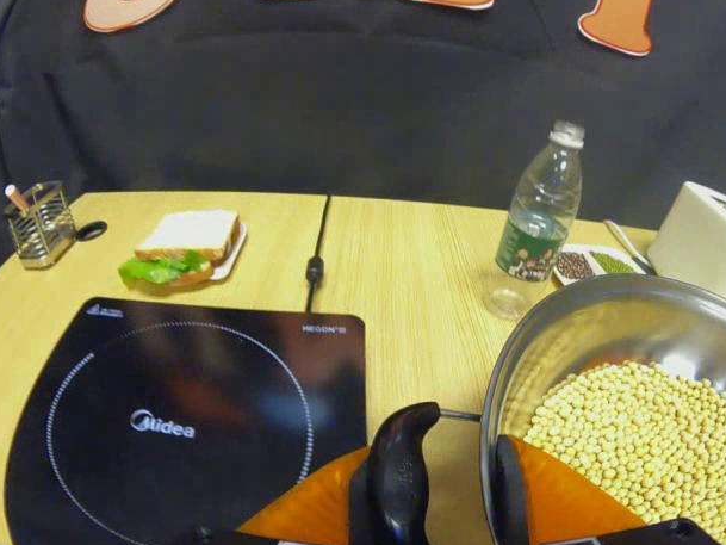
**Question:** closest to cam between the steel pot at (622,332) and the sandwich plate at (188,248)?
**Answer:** The steel pot.

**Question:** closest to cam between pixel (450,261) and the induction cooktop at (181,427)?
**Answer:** The induction cooktop at (181,427).

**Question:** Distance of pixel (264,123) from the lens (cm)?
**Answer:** Approximately 57.7 centimetres.

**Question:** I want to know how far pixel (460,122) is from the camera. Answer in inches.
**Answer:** Approximately 22.1 inches.

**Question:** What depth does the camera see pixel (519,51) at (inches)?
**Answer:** Approximately 18.5 inches.

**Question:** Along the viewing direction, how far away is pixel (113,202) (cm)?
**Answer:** Approximately 56.2 centimetres.

